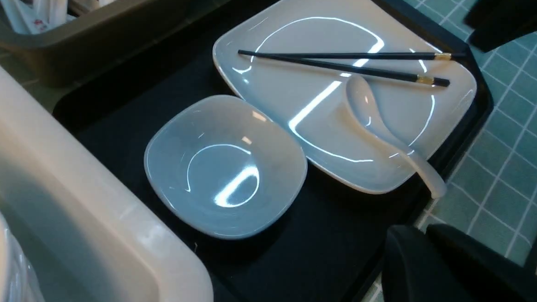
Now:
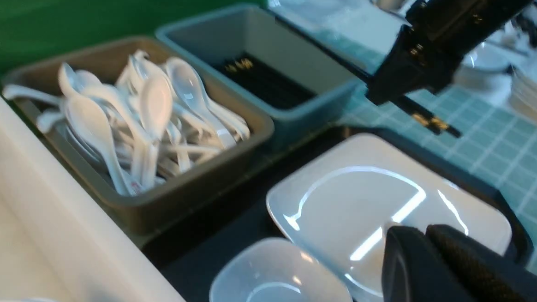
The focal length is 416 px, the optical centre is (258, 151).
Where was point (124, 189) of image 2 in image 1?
[23, 27]
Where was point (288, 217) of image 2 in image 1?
[237, 70]
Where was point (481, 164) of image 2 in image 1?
[450, 16]
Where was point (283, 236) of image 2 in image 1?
[232, 93]
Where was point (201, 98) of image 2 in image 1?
out of view
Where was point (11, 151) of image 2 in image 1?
out of view
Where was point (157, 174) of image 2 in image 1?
[70, 12]
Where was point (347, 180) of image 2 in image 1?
[306, 29]
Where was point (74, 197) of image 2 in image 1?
out of view
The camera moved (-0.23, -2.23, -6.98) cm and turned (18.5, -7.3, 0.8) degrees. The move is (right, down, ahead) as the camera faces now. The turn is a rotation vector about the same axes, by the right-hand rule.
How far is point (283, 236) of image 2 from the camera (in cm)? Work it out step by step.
Same point in image 1: (232, 93)
Lens distortion: small
Without the rotation = (232, 93) rotated by (-18.5, 7.3, -0.8) degrees = (286, 229)
Disparity in y = 229 - 236 = -7 px, too small to triangulate
Estimated depth ≈ 50.1 cm
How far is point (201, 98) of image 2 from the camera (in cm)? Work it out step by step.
Same point in image 1: out of view, so can't triangulate
Estimated depth ≈ 56.5 cm
